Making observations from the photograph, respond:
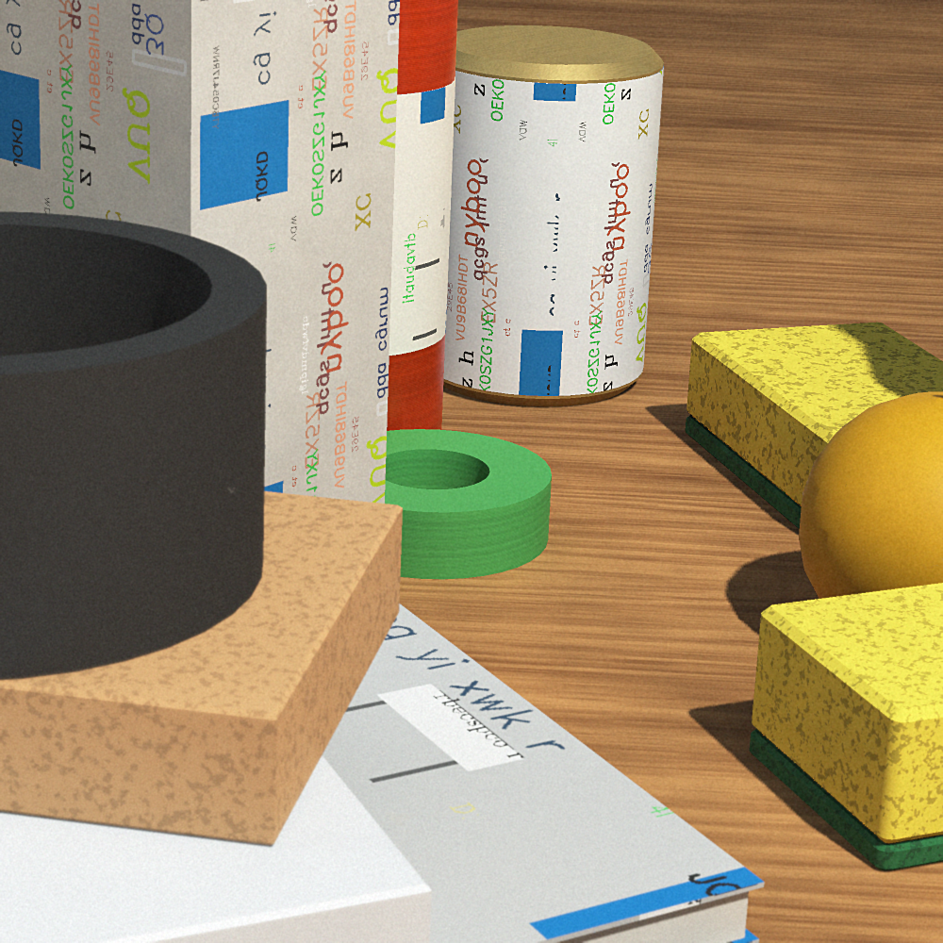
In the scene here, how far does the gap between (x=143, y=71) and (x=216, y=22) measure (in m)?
0.021

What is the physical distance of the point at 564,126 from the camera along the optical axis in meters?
0.769

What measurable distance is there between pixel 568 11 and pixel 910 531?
37.33 inches

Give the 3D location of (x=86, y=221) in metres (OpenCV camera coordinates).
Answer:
(-0.068, -0.044, 0.442)

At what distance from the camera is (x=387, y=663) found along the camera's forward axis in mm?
507

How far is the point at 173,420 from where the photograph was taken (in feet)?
1.239

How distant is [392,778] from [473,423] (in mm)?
334

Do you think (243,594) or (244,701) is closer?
(244,701)

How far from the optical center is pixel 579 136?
77.1 centimetres

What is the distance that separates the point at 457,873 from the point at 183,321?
108 millimetres

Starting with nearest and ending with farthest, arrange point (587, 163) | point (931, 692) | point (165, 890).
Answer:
point (165, 890) → point (931, 692) → point (587, 163)

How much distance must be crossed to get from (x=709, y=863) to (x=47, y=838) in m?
0.120

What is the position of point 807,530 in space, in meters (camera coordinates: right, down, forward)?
(0.083, 0.014, 0.618)

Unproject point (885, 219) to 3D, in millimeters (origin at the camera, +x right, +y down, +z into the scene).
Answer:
(173, -106, 1052)

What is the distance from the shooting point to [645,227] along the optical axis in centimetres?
80.1

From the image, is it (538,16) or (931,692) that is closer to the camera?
(931,692)

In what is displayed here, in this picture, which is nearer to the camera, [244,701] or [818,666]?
[244,701]

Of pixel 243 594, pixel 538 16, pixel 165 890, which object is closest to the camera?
pixel 165 890

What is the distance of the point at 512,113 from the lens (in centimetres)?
76.9

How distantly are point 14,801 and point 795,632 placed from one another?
0.726ft

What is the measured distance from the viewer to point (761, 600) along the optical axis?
2.171ft

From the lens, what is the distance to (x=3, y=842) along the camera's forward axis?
37.5cm

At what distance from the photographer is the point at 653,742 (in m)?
0.580
